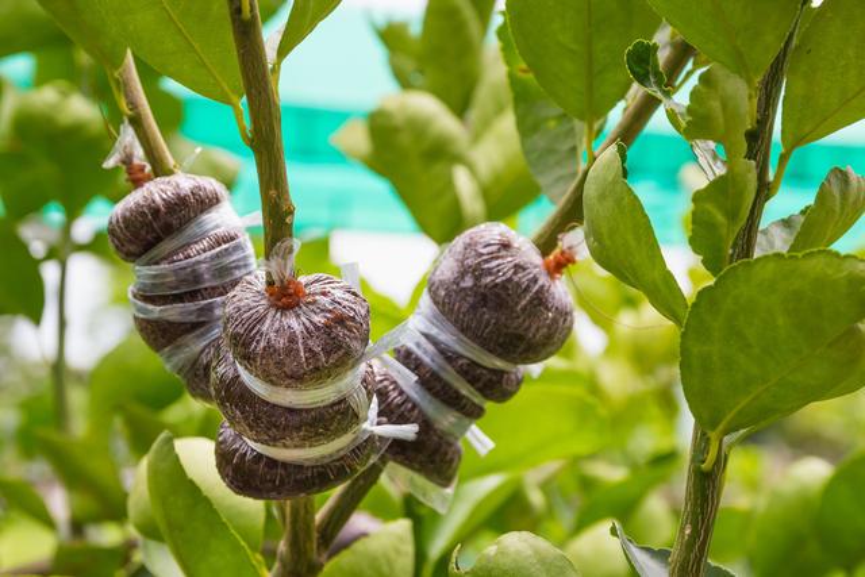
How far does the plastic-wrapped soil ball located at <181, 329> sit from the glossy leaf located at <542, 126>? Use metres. 0.220 m.
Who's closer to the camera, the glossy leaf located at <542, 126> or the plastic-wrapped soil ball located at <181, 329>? The plastic-wrapped soil ball.
